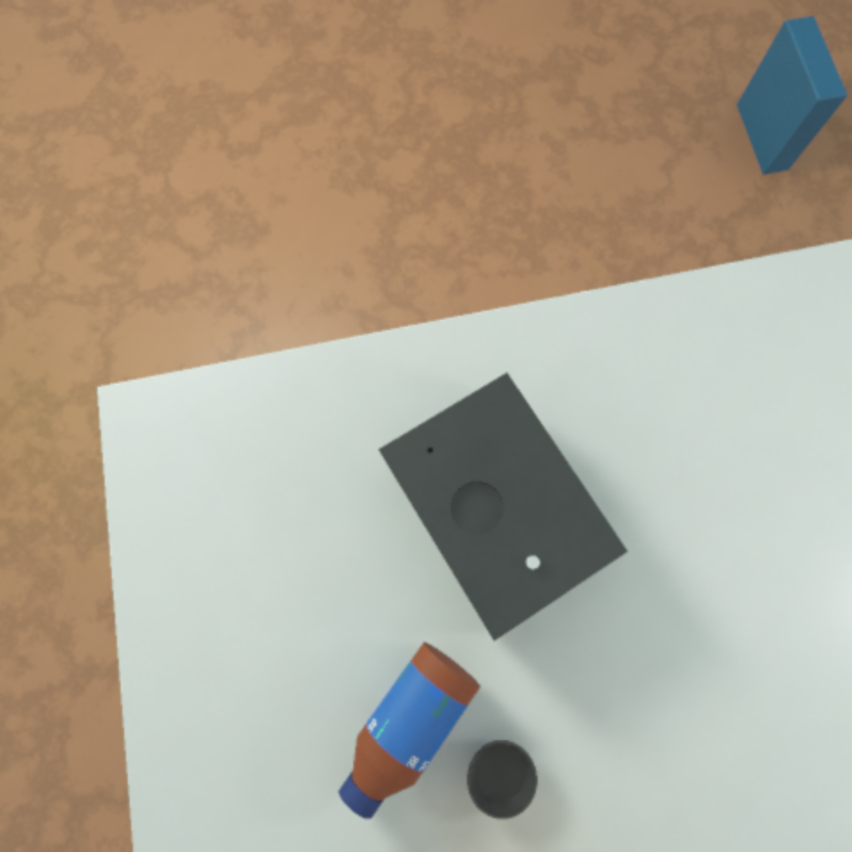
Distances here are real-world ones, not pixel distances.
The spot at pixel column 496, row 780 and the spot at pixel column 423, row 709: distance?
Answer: approx. 9.1 cm
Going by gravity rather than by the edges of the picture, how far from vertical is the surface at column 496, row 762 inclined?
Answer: approx. 90°
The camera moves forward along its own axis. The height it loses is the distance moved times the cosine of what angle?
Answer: approx. 14°
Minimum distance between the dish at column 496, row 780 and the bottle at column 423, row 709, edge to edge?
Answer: approx. 2.4 cm
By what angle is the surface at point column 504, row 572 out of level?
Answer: approx. 0°
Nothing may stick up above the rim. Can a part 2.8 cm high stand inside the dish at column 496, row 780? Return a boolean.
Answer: false
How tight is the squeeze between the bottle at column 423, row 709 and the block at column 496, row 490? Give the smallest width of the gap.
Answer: approx. 3.3 cm
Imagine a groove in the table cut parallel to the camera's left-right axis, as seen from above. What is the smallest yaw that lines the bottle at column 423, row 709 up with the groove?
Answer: approx. 53°
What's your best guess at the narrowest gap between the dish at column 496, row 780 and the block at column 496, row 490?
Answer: approx. 7.3 cm
